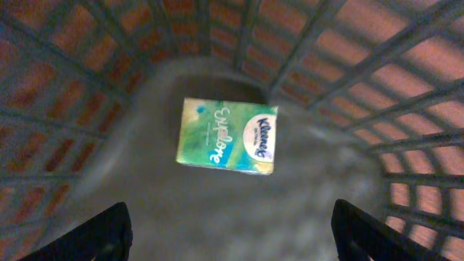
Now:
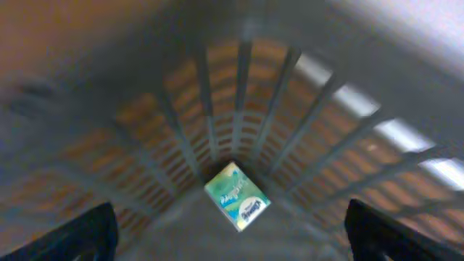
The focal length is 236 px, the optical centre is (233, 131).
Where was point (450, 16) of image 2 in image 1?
out of view
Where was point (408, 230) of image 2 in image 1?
on the gripper
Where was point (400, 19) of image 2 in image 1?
out of view
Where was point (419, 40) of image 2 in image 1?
out of view
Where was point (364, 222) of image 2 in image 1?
on the gripper
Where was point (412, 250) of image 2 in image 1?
on the gripper
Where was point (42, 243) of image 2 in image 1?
on the gripper
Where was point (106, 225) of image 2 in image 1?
on the gripper
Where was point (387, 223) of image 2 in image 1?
on the gripper
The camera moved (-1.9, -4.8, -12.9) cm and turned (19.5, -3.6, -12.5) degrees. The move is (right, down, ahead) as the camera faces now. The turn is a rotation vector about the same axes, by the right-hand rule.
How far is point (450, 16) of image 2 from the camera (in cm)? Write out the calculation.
Match in image 1: out of view, so can't triangulate
Estimated depth: about 26.3 cm
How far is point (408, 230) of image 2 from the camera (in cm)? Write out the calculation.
Match in image 1: it moves with the camera, so can't triangulate
Estimated depth: about 7.2 cm
